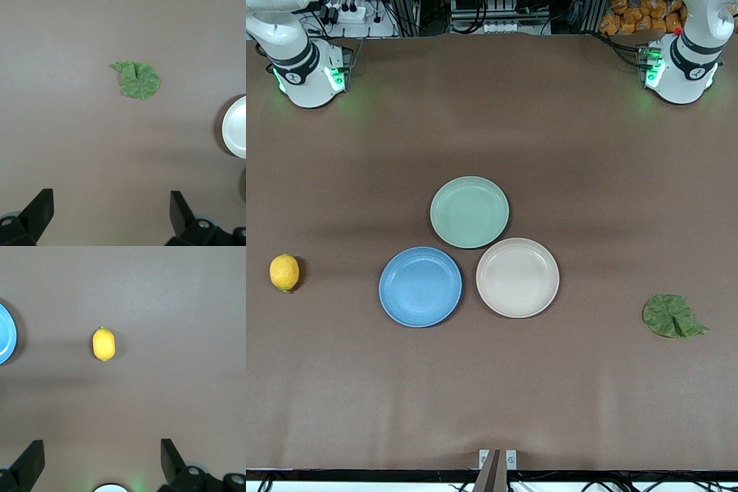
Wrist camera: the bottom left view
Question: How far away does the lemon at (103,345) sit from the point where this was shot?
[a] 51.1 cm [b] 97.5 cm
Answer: [a]

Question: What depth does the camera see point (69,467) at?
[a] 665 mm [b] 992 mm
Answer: [a]

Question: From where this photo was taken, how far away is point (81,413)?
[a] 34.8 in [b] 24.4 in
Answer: [b]

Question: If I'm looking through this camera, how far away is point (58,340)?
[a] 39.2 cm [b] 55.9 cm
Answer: [b]

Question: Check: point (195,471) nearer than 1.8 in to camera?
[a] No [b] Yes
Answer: [a]

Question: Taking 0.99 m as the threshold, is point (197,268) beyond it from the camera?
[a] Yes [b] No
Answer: [b]

